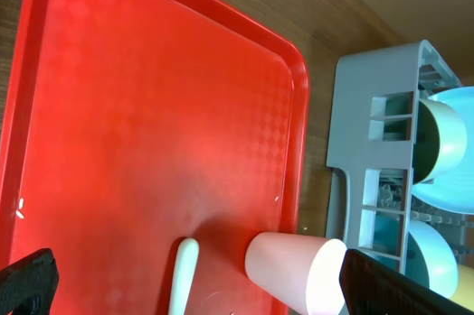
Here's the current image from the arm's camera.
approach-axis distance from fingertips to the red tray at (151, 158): 6.0 in
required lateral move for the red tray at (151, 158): Left
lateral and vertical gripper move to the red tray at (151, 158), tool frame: 1.6 in left and 1.4 in down
